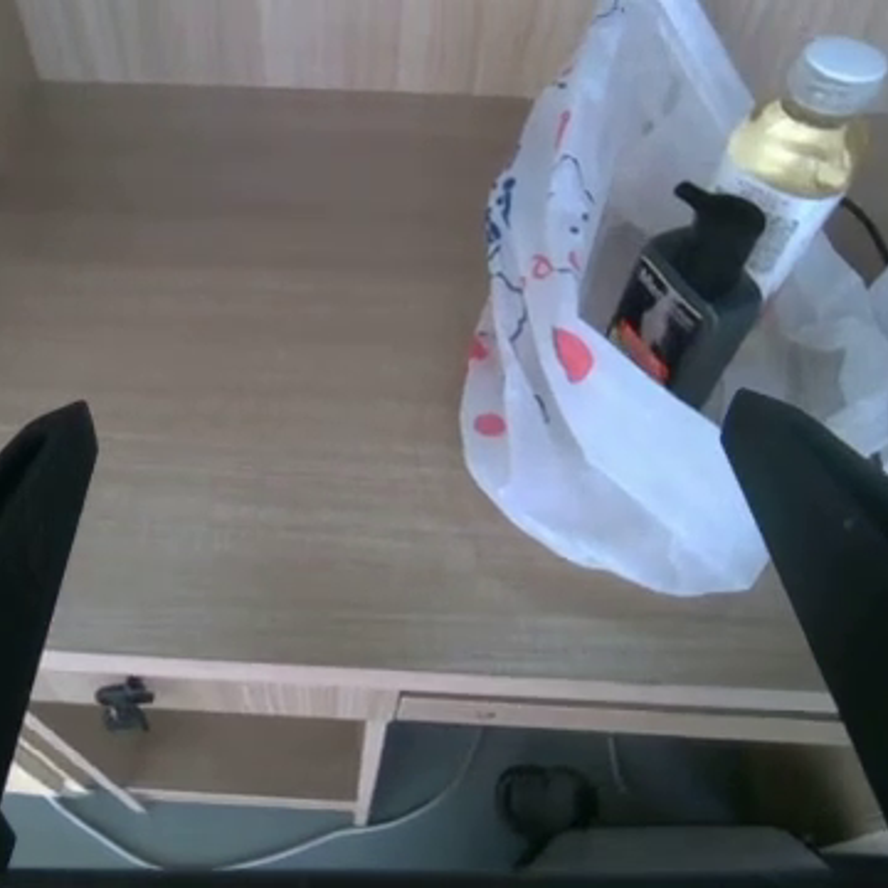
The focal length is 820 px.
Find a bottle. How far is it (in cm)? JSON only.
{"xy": [800, 144], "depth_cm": 39.2}
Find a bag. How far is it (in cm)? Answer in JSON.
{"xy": [595, 457], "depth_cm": 39.3}
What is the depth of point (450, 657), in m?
0.40
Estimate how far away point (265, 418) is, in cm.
47.2
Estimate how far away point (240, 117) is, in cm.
63.0
